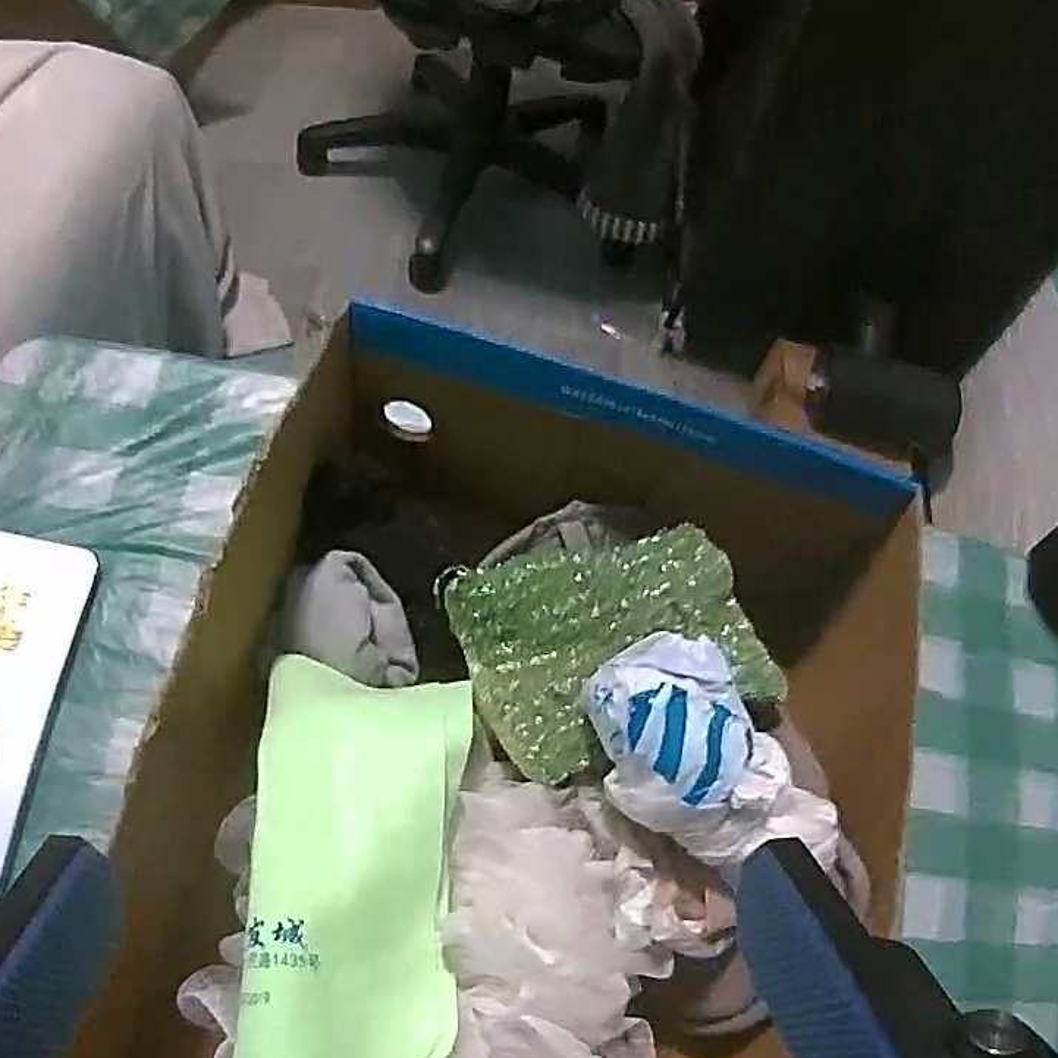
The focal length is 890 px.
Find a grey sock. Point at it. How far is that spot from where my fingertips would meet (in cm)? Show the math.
Where the fingertips would meet: at (410, 828), depth ≈ 13.1 cm
Grey sock: at (347, 618), depth ≈ 31.0 cm
Ahead = object depth − fingertip depth = 31.0 − 13.1 = 17.9 cm
Right of the fingertips ≈ -2.2 cm
Down from the fingertips ≈ -2.7 cm
Straight-line distance = √(ahead² + right² + down²) = √(17.9² + (-2.2)² + (-2.7)²) = 18.2 cm
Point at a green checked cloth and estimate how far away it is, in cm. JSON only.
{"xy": [75, 464], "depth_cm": 38.4}
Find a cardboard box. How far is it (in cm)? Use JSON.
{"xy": [207, 669], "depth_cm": 26.3}
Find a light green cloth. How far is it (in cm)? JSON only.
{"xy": [354, 875], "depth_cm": 21.1}
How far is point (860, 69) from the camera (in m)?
0.759
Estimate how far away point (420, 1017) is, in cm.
20.1
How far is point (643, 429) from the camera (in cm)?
30.4
